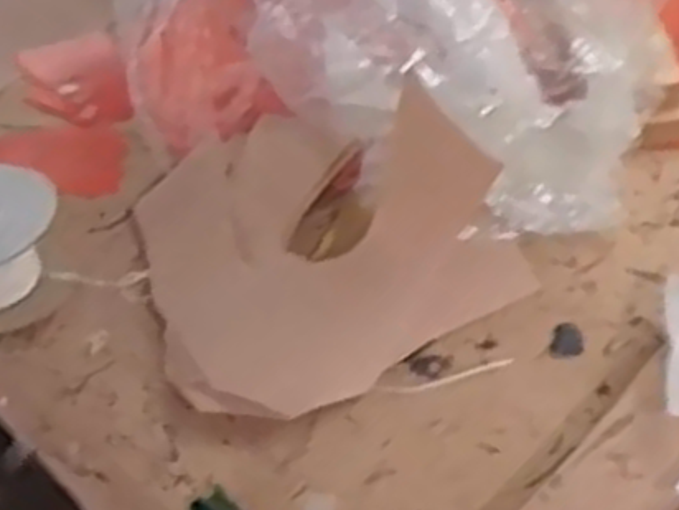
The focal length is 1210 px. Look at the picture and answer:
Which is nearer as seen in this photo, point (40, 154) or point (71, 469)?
point (71, 469)

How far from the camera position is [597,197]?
66.4 centimetres

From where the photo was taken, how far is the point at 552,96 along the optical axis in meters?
0.612

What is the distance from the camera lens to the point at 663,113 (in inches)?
27.81

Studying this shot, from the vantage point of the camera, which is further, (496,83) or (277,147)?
(277,147)

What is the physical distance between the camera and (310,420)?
1.968ft

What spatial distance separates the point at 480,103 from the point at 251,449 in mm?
208

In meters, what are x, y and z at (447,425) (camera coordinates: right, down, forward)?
(0.053, 0.083, 0.588)

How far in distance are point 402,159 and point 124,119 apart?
0.235 metres

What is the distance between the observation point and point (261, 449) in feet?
1.930

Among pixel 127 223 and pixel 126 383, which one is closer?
pixel 126 383

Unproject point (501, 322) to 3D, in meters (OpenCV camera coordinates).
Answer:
(0.086, 0.036, 0.636)

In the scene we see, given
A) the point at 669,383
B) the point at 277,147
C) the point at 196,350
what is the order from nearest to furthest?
the point at 669,383
the point at 196,350
the point at 277,147

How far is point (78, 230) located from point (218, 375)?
0.146 m

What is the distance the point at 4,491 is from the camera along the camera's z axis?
1103 mm

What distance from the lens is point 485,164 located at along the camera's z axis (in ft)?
2.043

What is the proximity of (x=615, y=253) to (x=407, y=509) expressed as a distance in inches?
7.88

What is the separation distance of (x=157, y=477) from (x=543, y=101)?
0.267m

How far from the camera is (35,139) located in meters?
0.767

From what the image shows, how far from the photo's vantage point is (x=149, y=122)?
750 millimetres

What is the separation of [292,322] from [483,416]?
0.368 feet

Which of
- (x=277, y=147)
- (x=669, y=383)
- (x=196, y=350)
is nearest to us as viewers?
(x=669, y=383)

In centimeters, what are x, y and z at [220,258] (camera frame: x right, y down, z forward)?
(-6.5, 0.2, 66.8)
